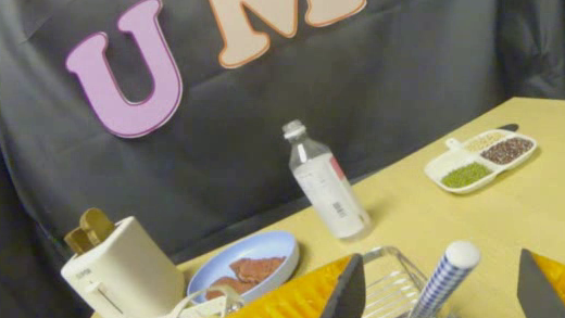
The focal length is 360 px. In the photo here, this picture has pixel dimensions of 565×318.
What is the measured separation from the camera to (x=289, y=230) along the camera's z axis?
65.4 centimetres

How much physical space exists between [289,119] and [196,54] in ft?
0.946

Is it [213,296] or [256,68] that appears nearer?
[213,296]

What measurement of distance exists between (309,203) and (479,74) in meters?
0.554

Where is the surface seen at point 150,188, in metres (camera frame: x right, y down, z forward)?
(-0.359, 0.091, 0.889)

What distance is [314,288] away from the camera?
0.126 metres

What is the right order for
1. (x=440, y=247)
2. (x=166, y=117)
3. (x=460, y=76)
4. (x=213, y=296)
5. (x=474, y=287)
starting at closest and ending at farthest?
(x=474, y=287) < (x=440, y=247) < (x=213, y=296) < (x=460, y=76) < (x=166, y=117)

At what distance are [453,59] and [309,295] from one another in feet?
2.632

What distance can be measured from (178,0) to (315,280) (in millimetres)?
838

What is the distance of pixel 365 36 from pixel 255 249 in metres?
0.577

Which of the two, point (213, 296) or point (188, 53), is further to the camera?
point (188, 53)

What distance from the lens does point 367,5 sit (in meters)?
0.751

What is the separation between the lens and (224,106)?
2.722 feet

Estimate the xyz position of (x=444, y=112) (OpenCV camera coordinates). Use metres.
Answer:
(0.381, -0.127, 0.770)

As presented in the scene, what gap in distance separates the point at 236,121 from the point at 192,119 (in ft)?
0.362

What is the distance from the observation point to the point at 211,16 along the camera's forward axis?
0.776 m

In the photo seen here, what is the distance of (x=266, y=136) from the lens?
0.841 m

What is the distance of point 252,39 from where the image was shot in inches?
30.90

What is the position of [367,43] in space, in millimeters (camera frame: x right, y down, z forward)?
(185, -307, 773)

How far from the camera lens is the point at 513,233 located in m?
0.314

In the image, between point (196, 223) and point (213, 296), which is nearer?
point (213, 296)

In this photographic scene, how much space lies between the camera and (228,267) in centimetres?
59.9

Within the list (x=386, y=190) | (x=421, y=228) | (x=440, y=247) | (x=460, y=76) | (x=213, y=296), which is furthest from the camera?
(x=460, y=76)
